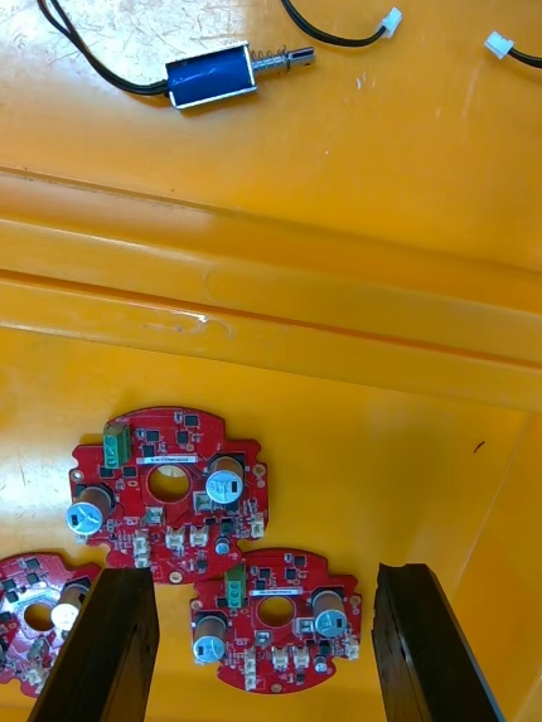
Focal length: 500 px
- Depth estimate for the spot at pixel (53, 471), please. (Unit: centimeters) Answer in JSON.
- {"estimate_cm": 23.6}
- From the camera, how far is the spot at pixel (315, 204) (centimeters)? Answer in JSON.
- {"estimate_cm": 19.3}
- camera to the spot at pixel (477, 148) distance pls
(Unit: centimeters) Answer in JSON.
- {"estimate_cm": 18.7}
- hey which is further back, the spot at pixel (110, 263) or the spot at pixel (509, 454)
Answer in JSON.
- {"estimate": "spot at pixel (509, 454)"}
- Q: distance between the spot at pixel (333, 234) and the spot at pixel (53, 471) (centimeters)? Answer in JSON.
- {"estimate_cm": 16.9}
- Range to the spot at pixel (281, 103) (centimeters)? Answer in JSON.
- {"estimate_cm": 17.9}
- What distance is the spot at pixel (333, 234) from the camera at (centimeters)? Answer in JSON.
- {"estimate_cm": 19.6}
